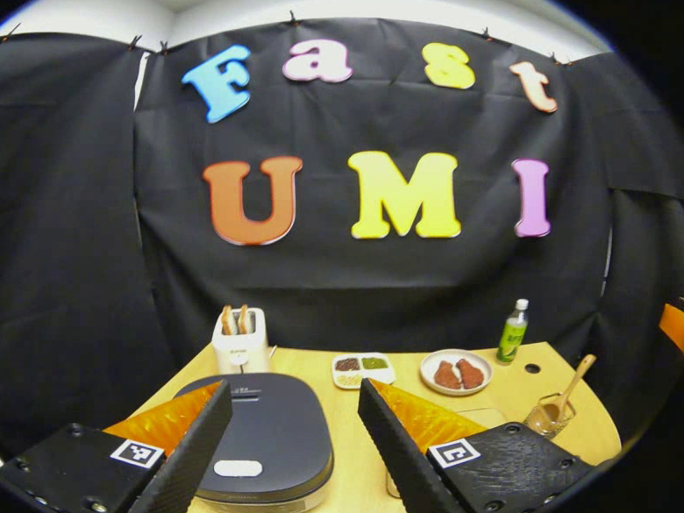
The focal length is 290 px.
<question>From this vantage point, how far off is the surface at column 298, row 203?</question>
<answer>approx. 31.6 inches</answer>
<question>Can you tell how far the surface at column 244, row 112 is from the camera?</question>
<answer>approx. 29.5 inches</answer>
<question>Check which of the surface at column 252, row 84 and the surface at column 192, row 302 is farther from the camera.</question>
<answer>the surface at column 192, row 302</answer>
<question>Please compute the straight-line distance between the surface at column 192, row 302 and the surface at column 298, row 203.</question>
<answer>approx. 20.9 inches</answer>
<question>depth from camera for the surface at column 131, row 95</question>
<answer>approx. 24.5 inches</answer>
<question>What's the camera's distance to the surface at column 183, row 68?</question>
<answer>approx. 26.9 inches</answer>
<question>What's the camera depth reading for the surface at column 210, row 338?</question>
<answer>approx. 34.7 inches</answer>
